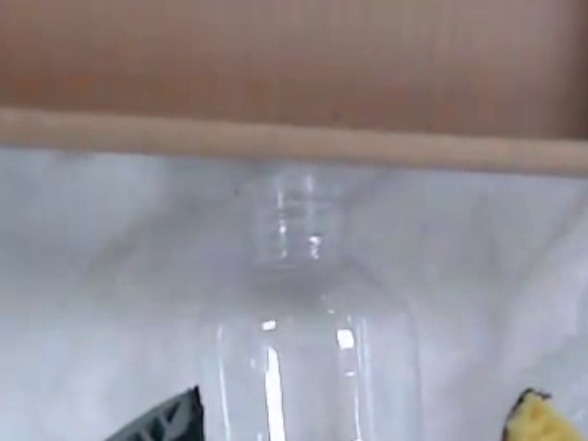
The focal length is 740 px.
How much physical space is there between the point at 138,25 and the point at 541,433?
0.11 metres

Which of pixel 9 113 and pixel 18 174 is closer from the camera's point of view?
pixel 9 113

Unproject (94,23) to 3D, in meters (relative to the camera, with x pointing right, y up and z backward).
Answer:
(-0.040, 0.039, -0.150)

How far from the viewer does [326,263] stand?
160 mm

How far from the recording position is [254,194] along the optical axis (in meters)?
0.16

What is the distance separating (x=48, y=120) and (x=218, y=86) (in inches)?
2.55

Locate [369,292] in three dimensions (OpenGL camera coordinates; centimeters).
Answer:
(1.7, -1.6, -16.3)

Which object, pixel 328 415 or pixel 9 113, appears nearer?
pixel 9 113

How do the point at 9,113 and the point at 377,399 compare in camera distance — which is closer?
the point at 9,113

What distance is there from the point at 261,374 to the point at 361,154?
7.5 cm

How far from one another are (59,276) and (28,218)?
1.3 cm

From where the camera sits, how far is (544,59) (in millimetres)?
164

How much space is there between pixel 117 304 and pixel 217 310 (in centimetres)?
2.1

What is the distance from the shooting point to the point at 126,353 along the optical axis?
0.15 metres

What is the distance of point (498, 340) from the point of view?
168 mm

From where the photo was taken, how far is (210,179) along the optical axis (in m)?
0.16

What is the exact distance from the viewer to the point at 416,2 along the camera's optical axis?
6.32 inches

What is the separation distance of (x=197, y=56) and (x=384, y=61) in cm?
3.9

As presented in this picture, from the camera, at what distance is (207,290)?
157mm

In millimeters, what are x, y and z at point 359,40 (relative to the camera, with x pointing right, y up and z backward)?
(13, 37, -159)

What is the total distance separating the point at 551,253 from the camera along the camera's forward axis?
169 mm
